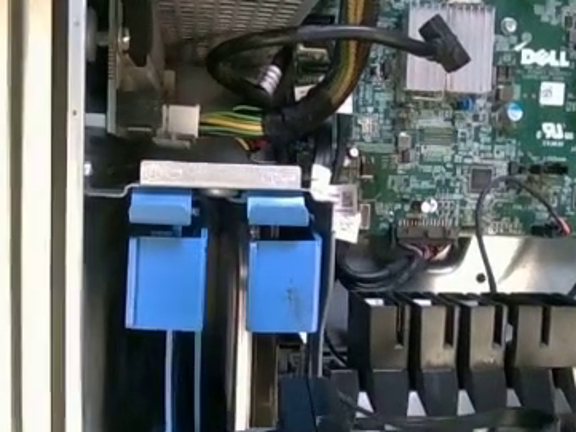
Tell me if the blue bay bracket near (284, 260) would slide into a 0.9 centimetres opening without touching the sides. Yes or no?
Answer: No
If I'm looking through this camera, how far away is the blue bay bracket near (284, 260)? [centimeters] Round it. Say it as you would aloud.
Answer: Eighteen centimetres
